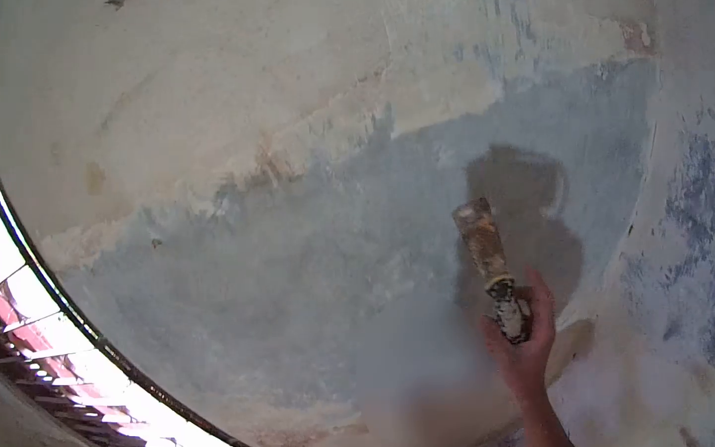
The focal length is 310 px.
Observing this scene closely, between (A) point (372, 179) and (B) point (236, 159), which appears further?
(A) point (372, 179)

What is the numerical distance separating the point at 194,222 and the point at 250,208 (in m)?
0.060

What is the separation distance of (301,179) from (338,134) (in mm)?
53

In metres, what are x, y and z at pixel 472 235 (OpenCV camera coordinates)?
(0.113, 0.012, 0.283)

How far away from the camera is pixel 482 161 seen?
30.6 centimetres

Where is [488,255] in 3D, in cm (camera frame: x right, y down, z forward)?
(13.1, 3.2, 28.5)

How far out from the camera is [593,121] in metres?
0.306

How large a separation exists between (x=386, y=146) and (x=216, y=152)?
0.155 metres

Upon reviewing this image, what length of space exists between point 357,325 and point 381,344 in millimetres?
71

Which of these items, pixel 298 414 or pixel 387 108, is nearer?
pixel 387 108

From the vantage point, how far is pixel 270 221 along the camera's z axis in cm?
29.0

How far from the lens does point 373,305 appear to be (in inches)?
15.27

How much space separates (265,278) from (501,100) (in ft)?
1.039

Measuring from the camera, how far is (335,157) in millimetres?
271

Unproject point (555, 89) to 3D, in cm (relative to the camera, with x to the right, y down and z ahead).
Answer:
(22.6, -15.6, 27.2)

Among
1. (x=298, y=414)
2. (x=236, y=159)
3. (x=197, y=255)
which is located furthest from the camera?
(x=298, y=414)

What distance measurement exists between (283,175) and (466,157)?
0.185 metres

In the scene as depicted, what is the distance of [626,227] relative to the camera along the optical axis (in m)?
0.454

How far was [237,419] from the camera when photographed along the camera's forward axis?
50.7 cm

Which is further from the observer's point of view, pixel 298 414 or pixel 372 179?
pixel 298 414

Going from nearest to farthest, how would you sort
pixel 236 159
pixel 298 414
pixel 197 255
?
pixel 236 159 → pixel 197 255 → pixel 298 414

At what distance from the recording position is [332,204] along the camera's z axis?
0.968ft

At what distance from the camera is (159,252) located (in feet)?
0.904
